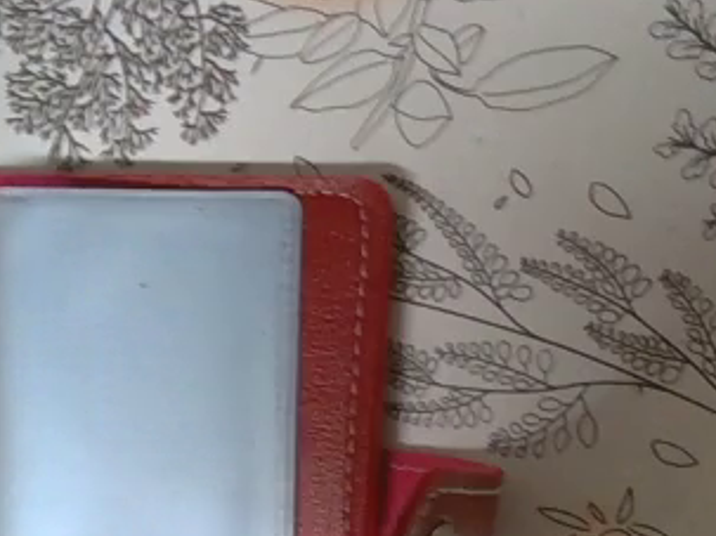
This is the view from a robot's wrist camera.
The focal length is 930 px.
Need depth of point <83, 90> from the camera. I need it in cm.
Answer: 16.6 centimetres
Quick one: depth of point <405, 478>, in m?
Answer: 0.138 metres
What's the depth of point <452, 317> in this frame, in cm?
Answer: 13.9 centimetres
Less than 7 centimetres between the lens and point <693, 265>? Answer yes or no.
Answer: No
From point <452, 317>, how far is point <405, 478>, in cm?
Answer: 2.5 centimetres
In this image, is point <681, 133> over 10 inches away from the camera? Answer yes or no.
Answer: No
